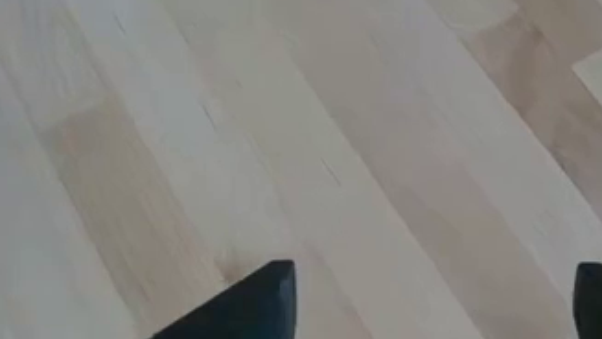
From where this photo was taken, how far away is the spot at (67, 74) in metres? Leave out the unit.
0.358

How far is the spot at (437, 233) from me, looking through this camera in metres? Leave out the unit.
0.307

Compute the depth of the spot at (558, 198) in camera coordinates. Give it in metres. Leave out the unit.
0.310

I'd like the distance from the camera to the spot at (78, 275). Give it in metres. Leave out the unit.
0.313

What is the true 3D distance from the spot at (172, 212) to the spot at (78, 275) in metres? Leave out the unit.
0.054

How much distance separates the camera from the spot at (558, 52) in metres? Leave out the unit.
0.345

